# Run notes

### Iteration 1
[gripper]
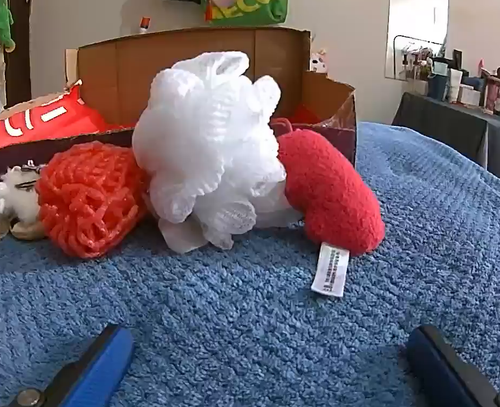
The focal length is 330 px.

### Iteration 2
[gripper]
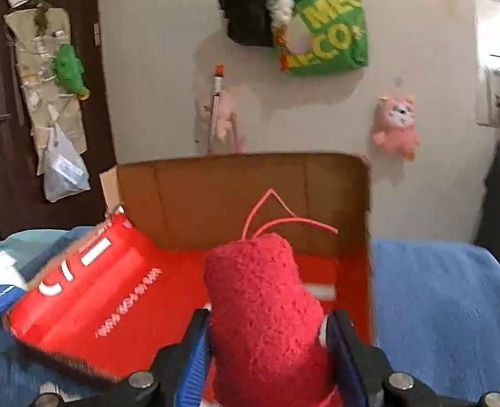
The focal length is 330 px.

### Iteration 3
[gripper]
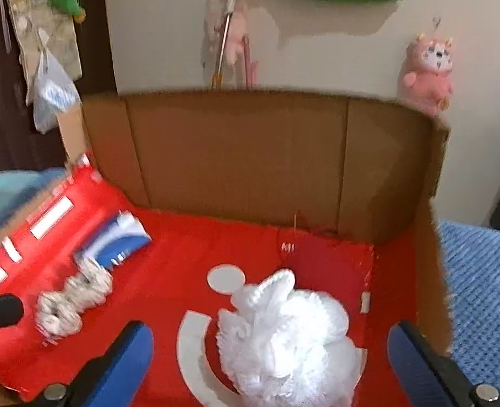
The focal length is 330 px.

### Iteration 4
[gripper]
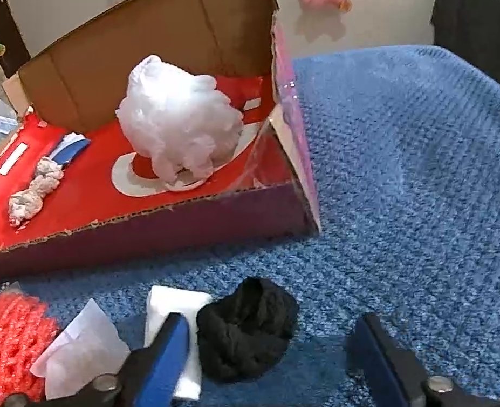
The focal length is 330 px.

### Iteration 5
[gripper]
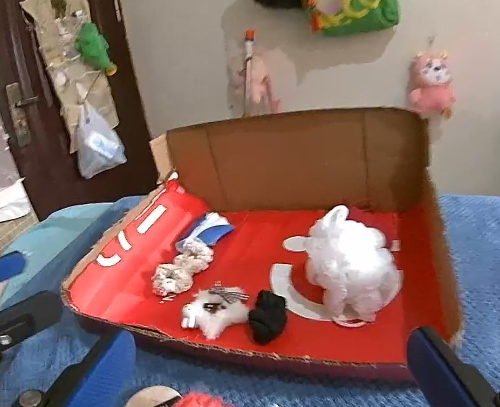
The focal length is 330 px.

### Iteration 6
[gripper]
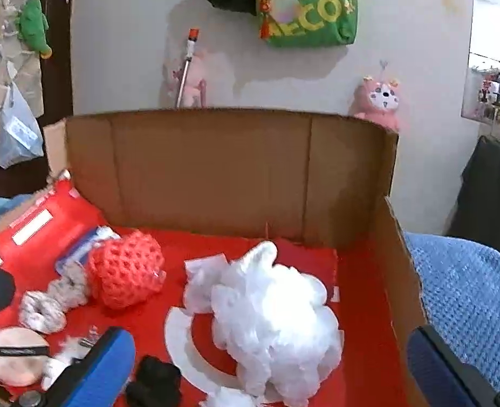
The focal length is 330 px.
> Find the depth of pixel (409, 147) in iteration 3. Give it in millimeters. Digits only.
239
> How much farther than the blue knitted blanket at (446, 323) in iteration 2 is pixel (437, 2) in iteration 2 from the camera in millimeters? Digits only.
673
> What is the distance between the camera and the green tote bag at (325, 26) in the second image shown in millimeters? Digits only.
1005
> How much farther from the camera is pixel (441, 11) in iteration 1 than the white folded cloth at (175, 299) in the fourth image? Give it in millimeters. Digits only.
1017
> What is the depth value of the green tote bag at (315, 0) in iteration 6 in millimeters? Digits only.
904
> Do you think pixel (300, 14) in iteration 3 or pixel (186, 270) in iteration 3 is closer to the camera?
pixel (186, 270) in iteration 3
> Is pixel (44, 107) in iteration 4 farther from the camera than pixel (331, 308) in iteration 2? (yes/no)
Yes.
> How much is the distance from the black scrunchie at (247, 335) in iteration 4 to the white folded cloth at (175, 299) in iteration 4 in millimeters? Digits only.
40
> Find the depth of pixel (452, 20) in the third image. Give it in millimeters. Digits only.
836
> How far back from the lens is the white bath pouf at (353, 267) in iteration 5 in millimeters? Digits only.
245
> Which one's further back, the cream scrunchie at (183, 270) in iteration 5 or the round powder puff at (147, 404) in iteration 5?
cream scrunchie
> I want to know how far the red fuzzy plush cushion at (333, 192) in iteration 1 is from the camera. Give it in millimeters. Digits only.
152
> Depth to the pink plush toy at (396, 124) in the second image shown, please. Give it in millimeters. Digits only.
1104
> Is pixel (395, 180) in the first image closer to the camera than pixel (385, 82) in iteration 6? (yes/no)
Yes.
